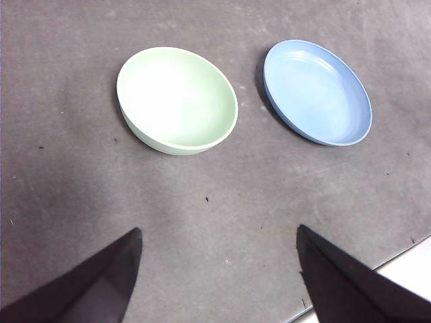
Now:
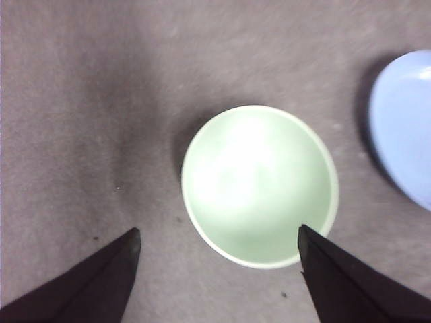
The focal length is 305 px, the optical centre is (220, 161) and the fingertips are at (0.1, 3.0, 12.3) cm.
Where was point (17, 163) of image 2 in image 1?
out of view
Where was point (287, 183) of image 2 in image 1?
[205, 115]
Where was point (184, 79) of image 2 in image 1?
[120, 44]
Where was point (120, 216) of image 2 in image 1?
[63, 133]
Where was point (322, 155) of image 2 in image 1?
[228, 86]
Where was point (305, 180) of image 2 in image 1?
[217, 109]
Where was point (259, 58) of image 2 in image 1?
[180, 37]
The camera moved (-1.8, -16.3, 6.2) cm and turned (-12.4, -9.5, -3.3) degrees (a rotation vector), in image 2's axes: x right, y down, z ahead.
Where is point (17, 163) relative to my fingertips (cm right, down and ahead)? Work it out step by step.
In image 1: out of view, so can't triangulate
Depth by eye ≈ 27.0 cm
Right of the camera ≈ -17.8 cm
Down from the camera ≈ 0.1 cm
From the fingertips = (right, down, depth) − fingertips = (-17.8, 0.1, 27.0) − (0.1, 3.0, 12.3) = (-17.9, -2.9, 14.7) cm
Would closing now pinch that exact spot? no
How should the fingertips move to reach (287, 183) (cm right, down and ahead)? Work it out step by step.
In image 1: (205, 115)
Lens distortion: small
Corrected for the turn = (205, 115) rotated by (12.4, 9.5, 3.3) degrees = (261, 44)
Parallax in y = 44 − 183 = -139 px
Pixels from centre = 44 − 161 = -117 px
Depth = (focal length × move down − pixels from centre × move ahead) ÷ parallax = (305 × (-16.3) − (-117) × 6.2) ÷ (-139) = (-4971.5 − (-725.4)) ÷ (-139) = -4246.1 ÷ (-139) = 30.5 cm
Right of the camera = (x − centre x) × depth ÷ focal length = (287 − 220) × 30.5 ÷ 305 = 6.7 cm
Down from the camera = (y − centre y) × depth ÷ focal length = (183 − 161) × 30.5 ÷ 305 = 2.2 cm
From the fingertips = (right, down, depth) − fingertips = (6.7, 2.2, 30.5) − (0.1, 3.0, 12.3) = (6.6, -0.8, 18.2) cm
Would closing now pinch that exact spot? no
